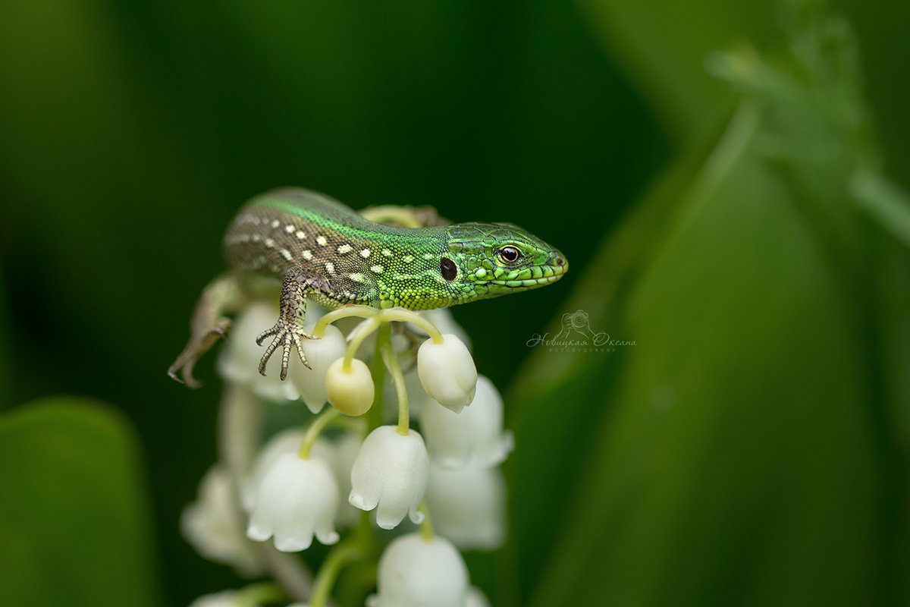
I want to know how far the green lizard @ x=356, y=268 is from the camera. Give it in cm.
9.7
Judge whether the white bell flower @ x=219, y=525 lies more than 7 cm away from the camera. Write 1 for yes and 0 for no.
1
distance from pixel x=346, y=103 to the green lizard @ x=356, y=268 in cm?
4.8
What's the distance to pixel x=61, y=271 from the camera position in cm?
14.6
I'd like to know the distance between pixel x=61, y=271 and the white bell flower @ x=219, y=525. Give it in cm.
4.7
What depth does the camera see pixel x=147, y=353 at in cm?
14.9
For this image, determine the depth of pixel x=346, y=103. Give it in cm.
14.0
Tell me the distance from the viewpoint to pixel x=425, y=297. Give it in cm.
9.8
